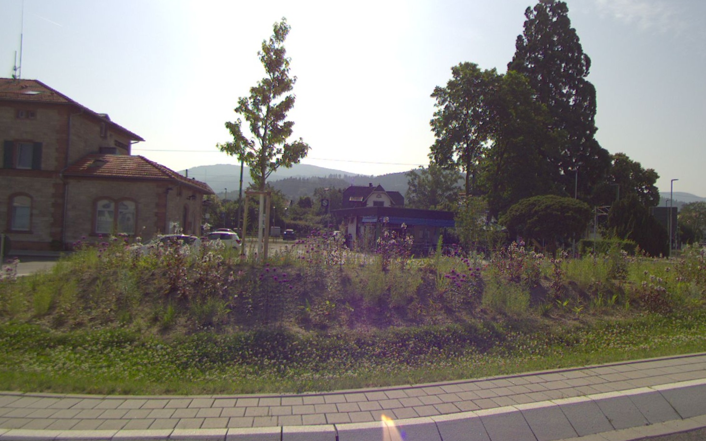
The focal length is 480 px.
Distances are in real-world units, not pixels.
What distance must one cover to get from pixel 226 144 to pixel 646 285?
1038cm

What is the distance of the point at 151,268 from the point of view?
775 centimetres

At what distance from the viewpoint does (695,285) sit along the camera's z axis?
29.6ft

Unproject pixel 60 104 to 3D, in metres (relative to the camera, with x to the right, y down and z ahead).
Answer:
(-17.73, -6.74, 29.01)

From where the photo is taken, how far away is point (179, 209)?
3330 centimetres

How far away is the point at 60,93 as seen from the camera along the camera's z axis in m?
28.9

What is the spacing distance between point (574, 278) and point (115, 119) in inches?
1499

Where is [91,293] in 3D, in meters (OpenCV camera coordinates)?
(-3.90, 1.04, 7.15)

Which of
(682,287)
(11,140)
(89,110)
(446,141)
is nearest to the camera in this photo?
(682,287)

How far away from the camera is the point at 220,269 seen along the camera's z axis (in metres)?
7.49

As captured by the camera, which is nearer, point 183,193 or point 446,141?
point 183,193

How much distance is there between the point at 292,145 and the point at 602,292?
315 inches

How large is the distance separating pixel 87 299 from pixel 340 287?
3654 mm

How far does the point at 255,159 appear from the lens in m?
12.2

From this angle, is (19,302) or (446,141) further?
(446,141)

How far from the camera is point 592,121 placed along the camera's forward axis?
51440 millimetres

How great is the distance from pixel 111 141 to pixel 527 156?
33.4 m

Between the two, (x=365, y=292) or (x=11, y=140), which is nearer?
(x=365, y=292)

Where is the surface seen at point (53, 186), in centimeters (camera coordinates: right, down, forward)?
(-1808, -194, 2894)

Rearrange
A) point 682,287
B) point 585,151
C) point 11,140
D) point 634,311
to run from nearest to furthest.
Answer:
point 634,311, point 682,287, point 11,140, point 585,151

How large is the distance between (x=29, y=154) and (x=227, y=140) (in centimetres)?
2249

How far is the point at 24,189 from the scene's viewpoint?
28891 millimetres

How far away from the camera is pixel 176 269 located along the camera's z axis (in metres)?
7.21
